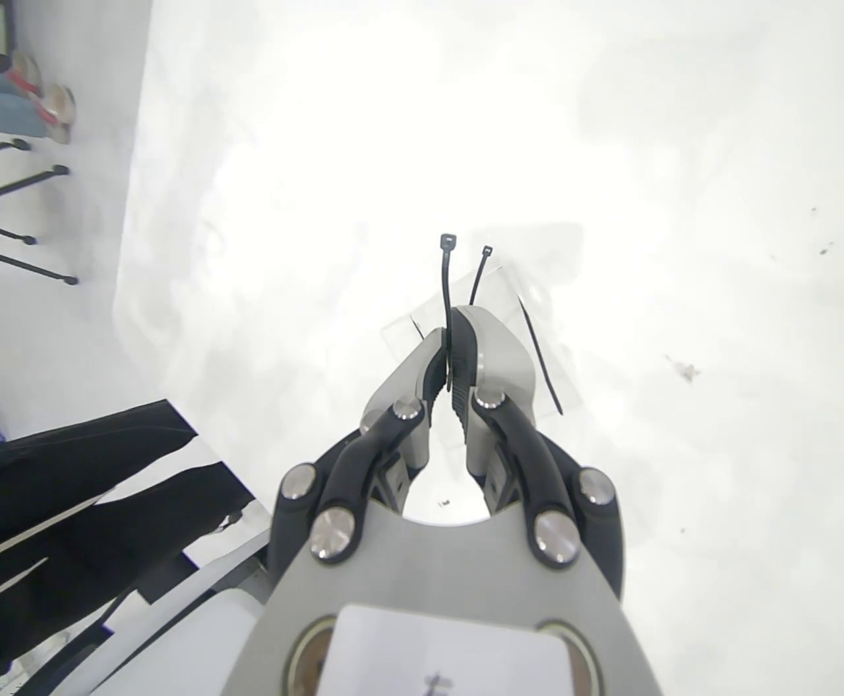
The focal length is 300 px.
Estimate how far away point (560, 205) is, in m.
0.17
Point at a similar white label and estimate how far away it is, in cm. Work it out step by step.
Location: (453, 651)
Edge pixels: (328, 650), (568, 650)
Apparent span = 568 - 328 = 240 px
True span ≈ 3.6 cm
Depth = focal length · true span / apparent span = 300 · 3.6 / 240 = 4.5 cm
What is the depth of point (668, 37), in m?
0.14
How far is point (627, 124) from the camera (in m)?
0.16
